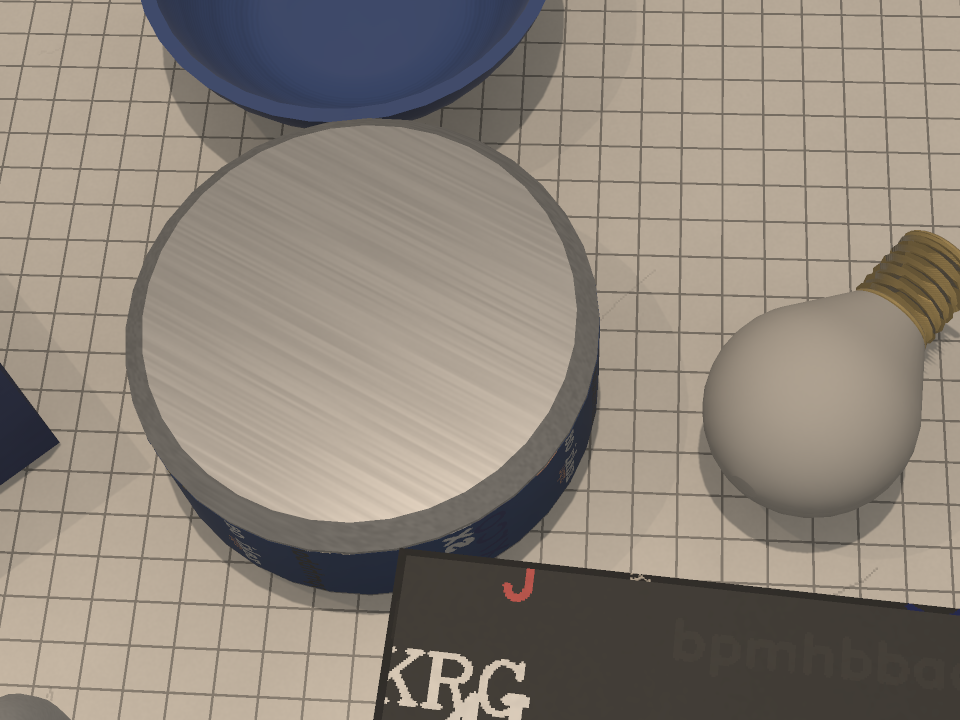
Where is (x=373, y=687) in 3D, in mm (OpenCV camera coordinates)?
(-19, 59, 300)

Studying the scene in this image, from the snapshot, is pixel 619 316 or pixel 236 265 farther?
pixel 619 316

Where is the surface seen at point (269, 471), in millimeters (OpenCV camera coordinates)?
(-36, 19, 280)

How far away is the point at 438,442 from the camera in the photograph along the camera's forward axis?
0.280 meters

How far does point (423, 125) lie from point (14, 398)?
90 mm

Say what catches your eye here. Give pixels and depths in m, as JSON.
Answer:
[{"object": "can", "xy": [366, 351], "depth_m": 0.288}]

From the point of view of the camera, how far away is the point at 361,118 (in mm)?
314

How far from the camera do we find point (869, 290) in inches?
11.72

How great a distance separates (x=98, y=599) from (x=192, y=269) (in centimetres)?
6.6

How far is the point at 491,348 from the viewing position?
287mm

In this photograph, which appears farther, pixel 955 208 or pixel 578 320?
pixel 955 208

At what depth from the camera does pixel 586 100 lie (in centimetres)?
34.6

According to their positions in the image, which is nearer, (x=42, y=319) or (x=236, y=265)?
(x=236, y=265)

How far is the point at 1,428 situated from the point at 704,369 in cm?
13.3

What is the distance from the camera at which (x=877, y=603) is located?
13.3 cm

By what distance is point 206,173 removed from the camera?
0.345 meters

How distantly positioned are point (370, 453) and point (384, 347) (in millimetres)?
20

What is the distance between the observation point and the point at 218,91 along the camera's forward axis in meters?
0.318
